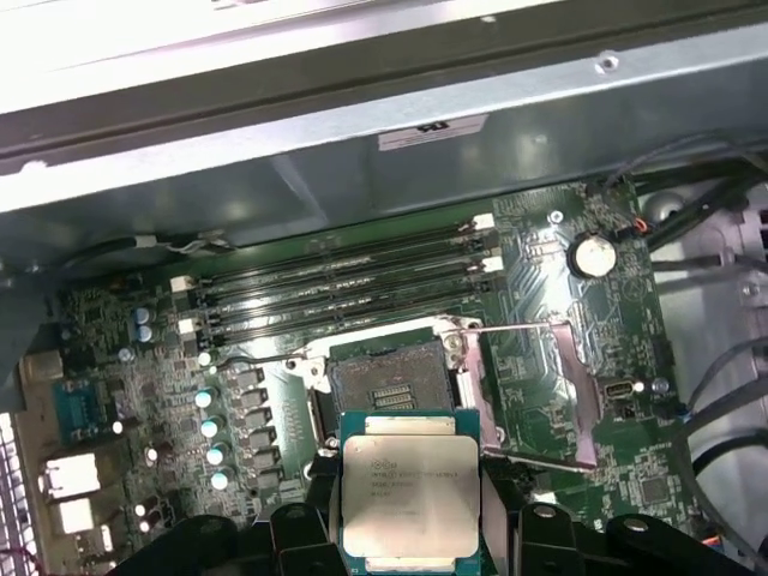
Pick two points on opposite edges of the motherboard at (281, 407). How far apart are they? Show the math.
True span ≈ 30.6 cm
Opposite edges: (60, 440), (669, 350)
Span in the image = √((669 − 60)² + (440 − 350)²) = 616 px
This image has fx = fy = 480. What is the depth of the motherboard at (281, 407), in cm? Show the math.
Depth = focal length × true span ÷ span in the image = 480 × 30.6 ÷ 616 = 23.8 cm
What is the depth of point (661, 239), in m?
0.251
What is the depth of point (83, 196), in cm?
9.5
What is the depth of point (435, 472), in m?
0.141
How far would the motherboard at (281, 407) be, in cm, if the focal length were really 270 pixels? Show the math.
Depth = focal length × true span ÷ span in the image = 270 × 30.6 ÷ 616 = 13.4 cm
